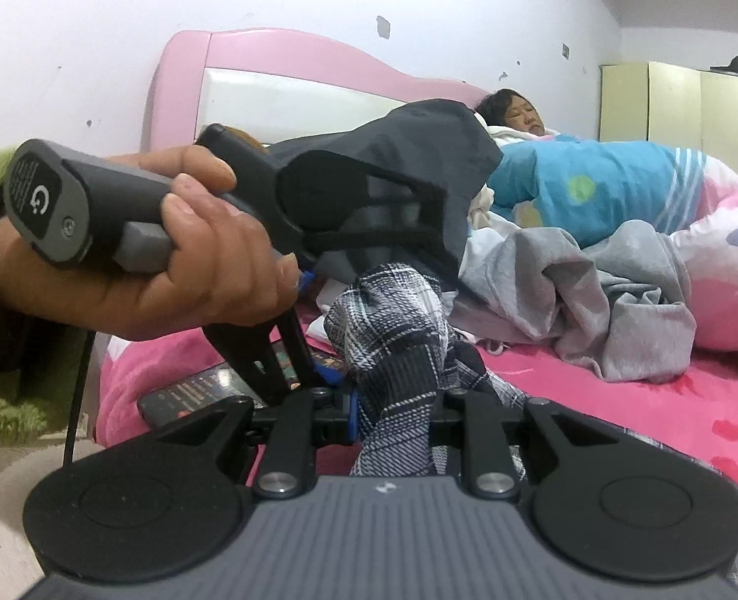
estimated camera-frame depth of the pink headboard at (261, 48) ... 76.4 centimeters
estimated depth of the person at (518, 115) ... 103.0 centimeters
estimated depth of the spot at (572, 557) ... 3.6 centimeters
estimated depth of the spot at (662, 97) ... 132.4 centimeters
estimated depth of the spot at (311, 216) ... 17.5 centimeters
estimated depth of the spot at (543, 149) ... 56.6 centimeters
